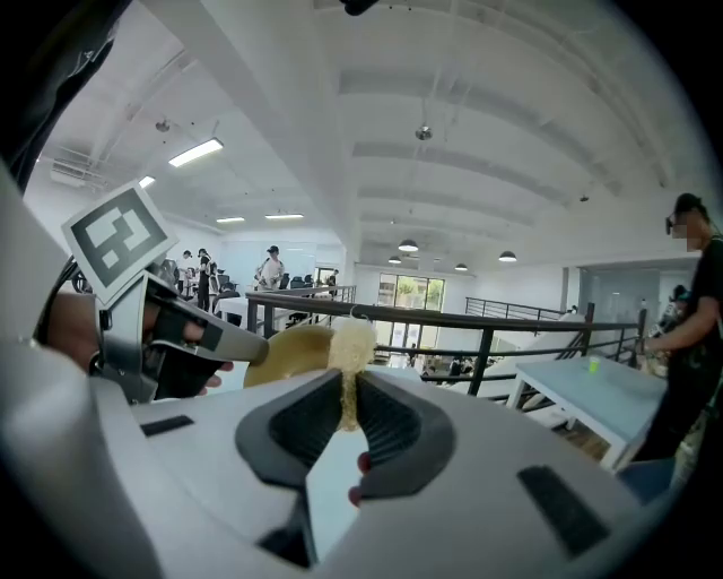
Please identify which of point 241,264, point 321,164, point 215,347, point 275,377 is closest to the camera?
point 215,347

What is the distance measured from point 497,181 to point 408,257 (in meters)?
3.832

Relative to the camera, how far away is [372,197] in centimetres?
425.7

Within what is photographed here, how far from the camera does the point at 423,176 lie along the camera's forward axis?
10.914 feet

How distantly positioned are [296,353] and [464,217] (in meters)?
6.076

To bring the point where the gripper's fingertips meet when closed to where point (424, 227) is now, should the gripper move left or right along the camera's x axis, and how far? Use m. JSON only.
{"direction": "right", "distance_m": 2.481}

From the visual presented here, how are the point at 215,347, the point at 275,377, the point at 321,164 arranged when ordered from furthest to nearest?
the point at 321,164 > the point at 275,377 > the point at 215,347

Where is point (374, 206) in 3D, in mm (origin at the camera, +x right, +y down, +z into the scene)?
(659, -2480, 4808)

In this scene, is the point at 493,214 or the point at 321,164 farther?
the point at 493,214

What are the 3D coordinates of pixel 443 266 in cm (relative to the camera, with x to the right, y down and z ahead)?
(352.8, -88.2, 614.1)

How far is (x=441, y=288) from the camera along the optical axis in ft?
20.384

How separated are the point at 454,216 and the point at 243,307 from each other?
5842 mm

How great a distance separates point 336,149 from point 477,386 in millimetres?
3148

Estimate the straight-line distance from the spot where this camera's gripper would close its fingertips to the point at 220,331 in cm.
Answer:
10.0

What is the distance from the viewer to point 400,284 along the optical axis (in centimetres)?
634.7

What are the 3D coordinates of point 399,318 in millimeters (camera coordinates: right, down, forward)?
(257, 161, 912)

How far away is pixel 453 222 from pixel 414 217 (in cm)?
137.5

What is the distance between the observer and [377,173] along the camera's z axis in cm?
345.3

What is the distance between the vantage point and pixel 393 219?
527.5 cm

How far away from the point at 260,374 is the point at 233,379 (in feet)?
1.837

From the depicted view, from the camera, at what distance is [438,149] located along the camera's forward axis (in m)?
2.475

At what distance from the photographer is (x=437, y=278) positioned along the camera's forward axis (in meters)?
6.208

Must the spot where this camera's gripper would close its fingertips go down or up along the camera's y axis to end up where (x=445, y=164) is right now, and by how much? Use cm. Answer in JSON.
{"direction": "up", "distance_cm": 247.1}

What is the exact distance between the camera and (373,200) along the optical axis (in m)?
4.504

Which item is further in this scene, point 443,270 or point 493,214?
point 443,270

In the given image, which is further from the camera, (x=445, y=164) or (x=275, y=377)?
(x=445, y=164)

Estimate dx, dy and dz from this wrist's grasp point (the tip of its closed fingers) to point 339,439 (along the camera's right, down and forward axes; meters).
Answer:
(-0.025, 0.320, 0.236)
